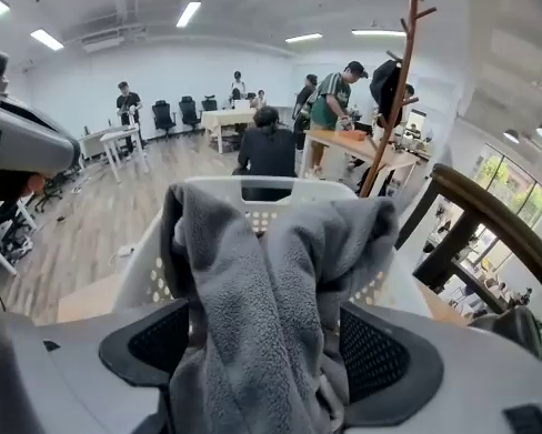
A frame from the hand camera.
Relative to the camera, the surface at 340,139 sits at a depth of 154 centimeters.
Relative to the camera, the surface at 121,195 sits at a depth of 197 centimeters.
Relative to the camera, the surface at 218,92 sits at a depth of 383 centimeters.
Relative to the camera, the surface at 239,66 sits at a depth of 364 centimeters.
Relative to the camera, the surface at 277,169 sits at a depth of 125 centimeters.
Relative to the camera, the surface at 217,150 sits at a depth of 336 centimeters.
